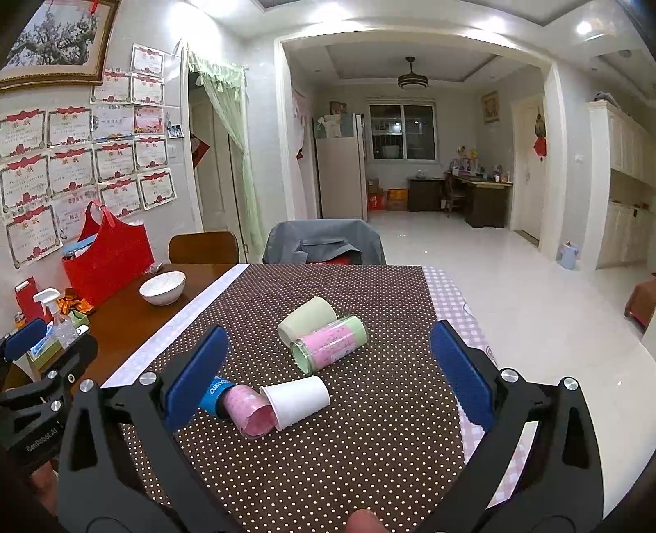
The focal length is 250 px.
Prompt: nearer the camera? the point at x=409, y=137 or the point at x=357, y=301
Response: The point at x=357, y=301

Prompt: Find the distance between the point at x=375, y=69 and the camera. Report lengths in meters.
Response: 3.39 m

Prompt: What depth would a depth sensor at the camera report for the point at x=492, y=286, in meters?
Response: 1.93 m

